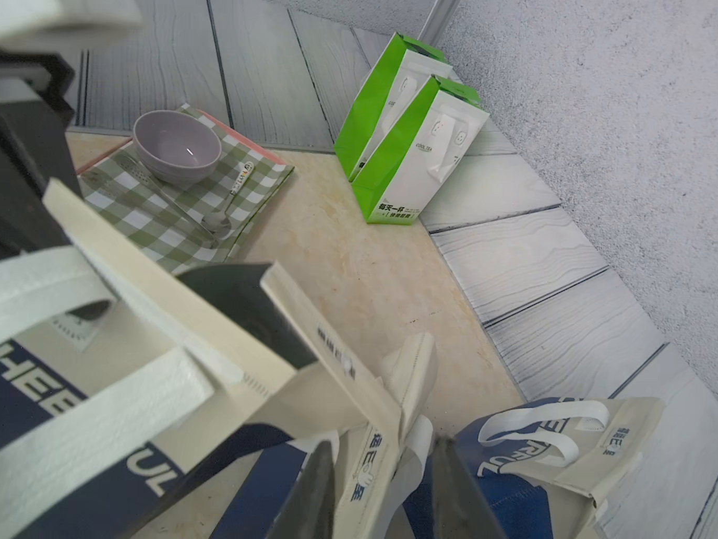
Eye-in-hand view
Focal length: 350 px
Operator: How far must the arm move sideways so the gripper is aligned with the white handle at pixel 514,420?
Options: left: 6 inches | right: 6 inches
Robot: right: 6 inches
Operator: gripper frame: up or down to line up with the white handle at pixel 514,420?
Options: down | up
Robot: down
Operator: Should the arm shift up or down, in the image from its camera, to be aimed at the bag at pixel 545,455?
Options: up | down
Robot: down
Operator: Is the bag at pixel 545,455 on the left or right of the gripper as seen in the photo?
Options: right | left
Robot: right
